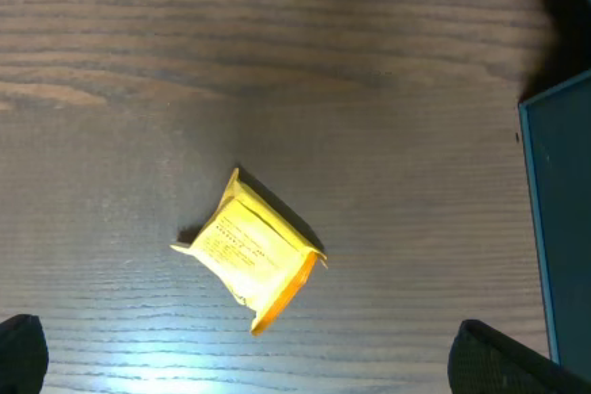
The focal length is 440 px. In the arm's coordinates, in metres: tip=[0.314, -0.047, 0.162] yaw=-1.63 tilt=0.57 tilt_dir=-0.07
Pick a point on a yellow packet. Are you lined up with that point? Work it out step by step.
Yellow packet: pixel (251, 251)
Going straight down, the gripper lands at: (239, 276)
Error right in the image ≈ 0.006 m
Error up in the image ≈ 0.014 m
Image right, in the arm's axes = (cos(yaw), sin(yaw)) = (cos(-1.63), sin(-1.63)) = (-0.059, -0.998)
Image up, in the arm's axes = (-sin(yaw), cos(yaw)) = (0.998, -0.059)
Move = error right * image right + error up * image up = 0.006 * (-0.059, -0.998) + 0.014 * (0.998, -0.059) = (0.014, -0.007) m
Target = tip + move = (0.314, -0.047) + (0.014, -0.007) = (0.328, -0.054) m
Length of the move = sqrt(0.014^2 + (-0.007)^2) = 0.016 m
Lined up (within 0.02 m)? 0.016 < 0.02, so yes
